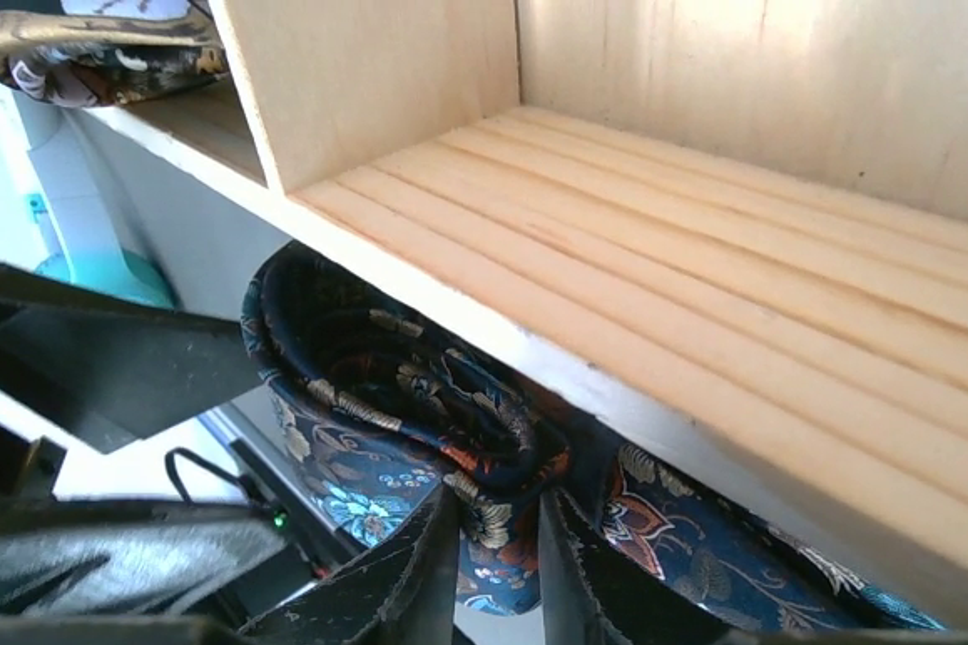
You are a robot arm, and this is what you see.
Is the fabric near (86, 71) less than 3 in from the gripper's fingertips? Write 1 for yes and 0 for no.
0
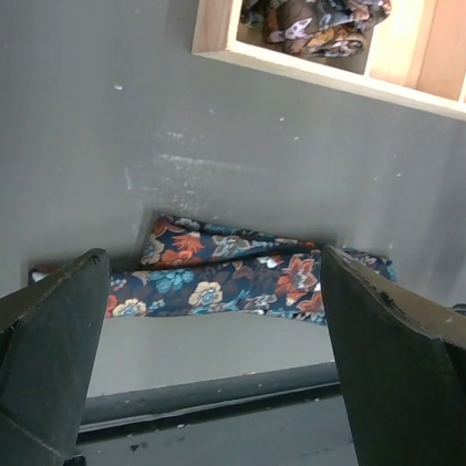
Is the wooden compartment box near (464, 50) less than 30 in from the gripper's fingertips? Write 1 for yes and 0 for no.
1
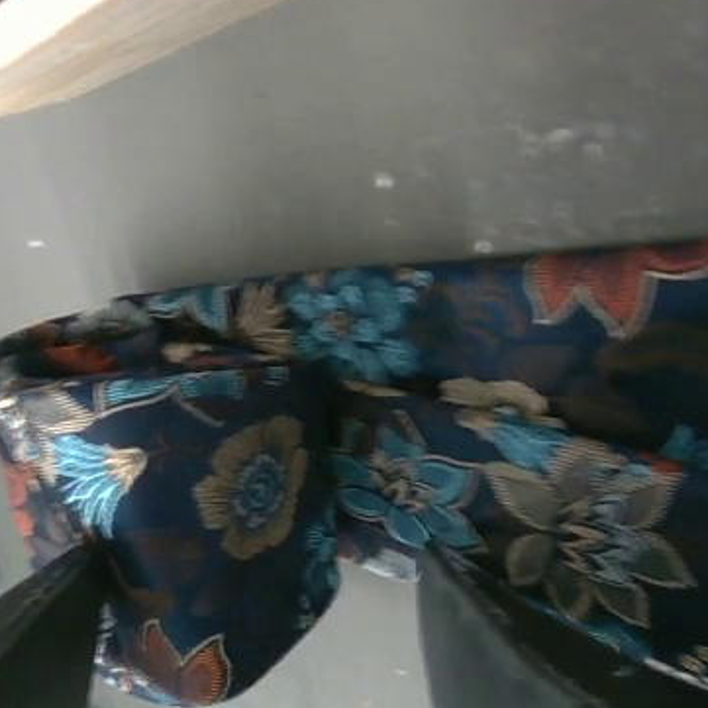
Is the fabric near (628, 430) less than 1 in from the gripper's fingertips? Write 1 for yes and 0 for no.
0
